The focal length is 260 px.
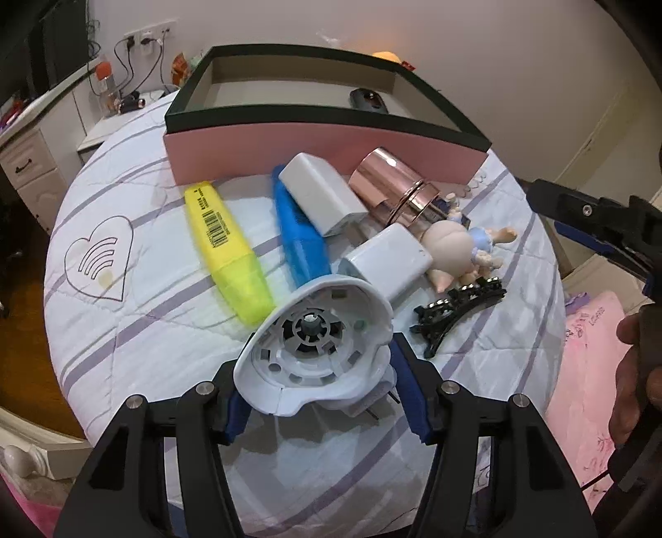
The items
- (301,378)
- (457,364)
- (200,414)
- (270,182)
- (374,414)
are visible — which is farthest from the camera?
(270,182)

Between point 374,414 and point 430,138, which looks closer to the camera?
point 374,414

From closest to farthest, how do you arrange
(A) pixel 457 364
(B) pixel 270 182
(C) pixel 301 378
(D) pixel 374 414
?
(C) pixel 301 378, (D) pixel 374 414, (A) pixel 457 364, (B) pixel 270 182

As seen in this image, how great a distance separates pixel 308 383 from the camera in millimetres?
87

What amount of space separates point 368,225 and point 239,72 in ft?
0.976

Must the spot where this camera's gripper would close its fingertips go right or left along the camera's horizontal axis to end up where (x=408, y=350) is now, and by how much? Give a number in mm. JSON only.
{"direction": "right", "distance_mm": 33}

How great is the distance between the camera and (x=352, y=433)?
0.106 metres

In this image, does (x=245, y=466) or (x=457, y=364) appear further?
(x=457, y=364)

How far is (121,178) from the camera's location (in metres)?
0.151

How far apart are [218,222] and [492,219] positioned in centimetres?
24.5

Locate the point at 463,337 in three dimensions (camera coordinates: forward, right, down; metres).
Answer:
(0.144, 0.089, 0.042)

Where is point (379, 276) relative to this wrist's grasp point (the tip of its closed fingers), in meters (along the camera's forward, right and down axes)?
(0.006, 0.030, -0.033)

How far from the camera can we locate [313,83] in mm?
287

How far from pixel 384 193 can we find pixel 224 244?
4.07 inches

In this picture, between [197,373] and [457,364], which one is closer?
[197,373]

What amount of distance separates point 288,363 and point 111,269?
0.416 feet

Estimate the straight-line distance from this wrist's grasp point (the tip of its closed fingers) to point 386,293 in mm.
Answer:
40

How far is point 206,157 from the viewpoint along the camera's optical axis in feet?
0.492

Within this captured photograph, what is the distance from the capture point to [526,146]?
1.439 m

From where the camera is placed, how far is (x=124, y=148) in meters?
0.169

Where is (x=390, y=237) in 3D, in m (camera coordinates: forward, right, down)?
(0.149, 0.039, -0.021)

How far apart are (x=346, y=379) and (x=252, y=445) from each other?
0.190 feet

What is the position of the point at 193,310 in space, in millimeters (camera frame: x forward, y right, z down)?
(121, -69, 20)

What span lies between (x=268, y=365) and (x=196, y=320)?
5.8cm

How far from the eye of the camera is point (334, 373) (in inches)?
3.53

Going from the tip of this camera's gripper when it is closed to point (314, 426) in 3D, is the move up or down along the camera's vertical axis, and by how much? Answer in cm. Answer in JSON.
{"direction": "down", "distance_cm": 3.8}

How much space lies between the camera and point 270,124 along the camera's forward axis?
0.470 ft
